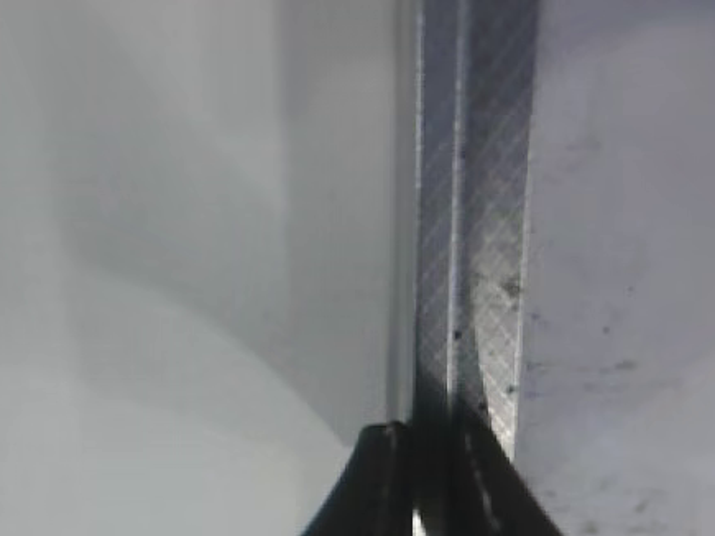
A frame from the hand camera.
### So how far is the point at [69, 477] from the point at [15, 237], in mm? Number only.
36

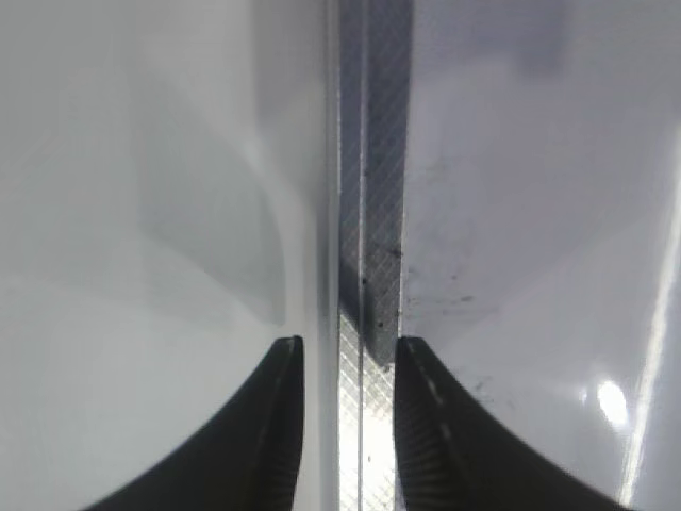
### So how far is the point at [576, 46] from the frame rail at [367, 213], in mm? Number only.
59

